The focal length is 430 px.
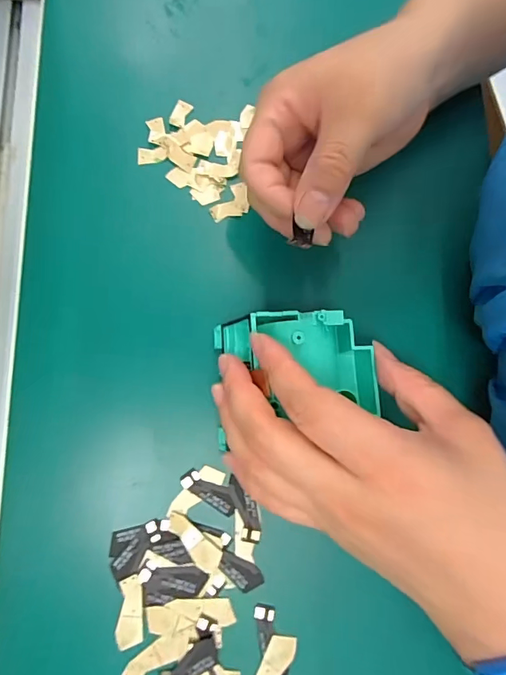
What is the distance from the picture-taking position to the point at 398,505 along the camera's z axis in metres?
0.18

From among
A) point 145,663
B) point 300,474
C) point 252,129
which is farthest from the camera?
point 145,663

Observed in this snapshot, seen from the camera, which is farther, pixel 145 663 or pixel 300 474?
pixel 145 663

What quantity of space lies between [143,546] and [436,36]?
1.000ft

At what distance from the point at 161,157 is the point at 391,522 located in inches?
9.42

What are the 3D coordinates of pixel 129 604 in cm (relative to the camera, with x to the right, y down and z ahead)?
(-7.2, 14.5, 24.1)

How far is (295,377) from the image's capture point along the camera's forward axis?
0.632 ft

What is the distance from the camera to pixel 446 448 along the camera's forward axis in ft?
0.63

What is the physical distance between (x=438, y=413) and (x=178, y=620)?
0.579ft

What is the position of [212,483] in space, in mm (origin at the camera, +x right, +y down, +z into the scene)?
(-28, 82, 256)

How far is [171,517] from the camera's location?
0.25m

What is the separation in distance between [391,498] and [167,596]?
0.14 m

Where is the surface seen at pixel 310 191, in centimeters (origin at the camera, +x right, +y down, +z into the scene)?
(2.4, -6.9, 20.1)

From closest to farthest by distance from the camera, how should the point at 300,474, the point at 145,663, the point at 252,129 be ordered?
the point at 300,474
the point at 252,129
the point at 145,663

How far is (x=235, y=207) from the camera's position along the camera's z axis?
27.3cm

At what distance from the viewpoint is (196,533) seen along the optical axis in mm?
249

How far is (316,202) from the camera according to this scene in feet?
0.66

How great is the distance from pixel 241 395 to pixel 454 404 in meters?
0.10

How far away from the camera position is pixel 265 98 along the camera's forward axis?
21.1 cm

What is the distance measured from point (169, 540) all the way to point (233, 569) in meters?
0.04

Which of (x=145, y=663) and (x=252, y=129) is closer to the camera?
(x=252, y=129)

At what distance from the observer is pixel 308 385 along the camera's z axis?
0.621ft

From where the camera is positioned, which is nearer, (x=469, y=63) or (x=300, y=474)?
(x=300, y=474)
